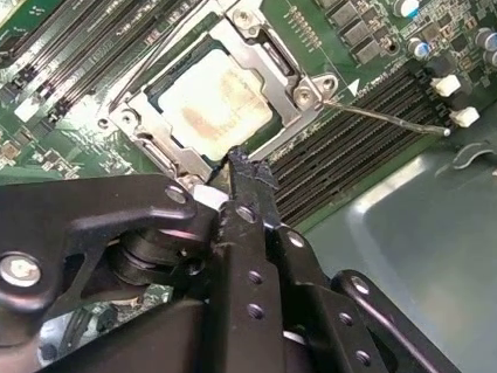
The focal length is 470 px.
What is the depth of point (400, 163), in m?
0.242
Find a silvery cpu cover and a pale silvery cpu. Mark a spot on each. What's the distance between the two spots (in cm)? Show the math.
Silvery cpu cover: at (255, 57), depth ~ 20.4 cm
Pale silvery cpu: at (212, 105), depth ~ 21.4 cm
Offset across the image ~ 2.7 cm
Depth offset = 21.4 - 20.4 = 1.0 cm
Distance = sqrt(offset across the image**2 + depth offset**2) = sqrt(2.7**2 + 1.0**2) = 2.9 cm
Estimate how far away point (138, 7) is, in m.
0.197
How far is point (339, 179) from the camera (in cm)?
24.5
